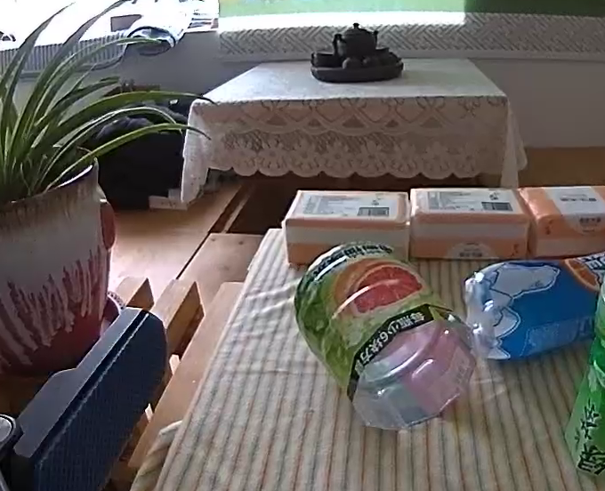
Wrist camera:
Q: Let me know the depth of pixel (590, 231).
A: 45.8 centimeters
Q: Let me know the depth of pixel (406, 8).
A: 166.2 centimeters
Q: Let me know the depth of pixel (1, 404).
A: 37.0 centimeters
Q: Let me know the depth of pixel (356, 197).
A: 54.1 centimeters
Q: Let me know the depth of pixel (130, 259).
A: 124.2 centimeters
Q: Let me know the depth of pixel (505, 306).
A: 32.7 centimeters
